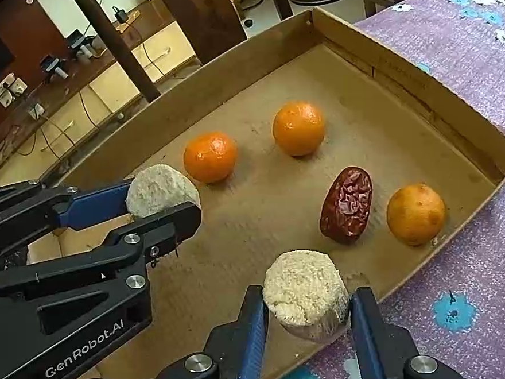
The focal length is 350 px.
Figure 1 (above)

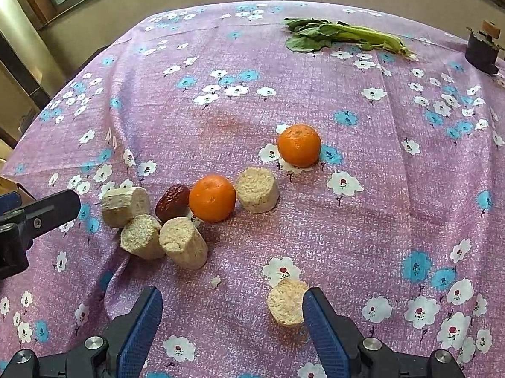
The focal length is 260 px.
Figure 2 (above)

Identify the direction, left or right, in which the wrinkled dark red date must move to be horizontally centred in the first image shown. Left.
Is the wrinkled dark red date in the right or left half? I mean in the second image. Left.
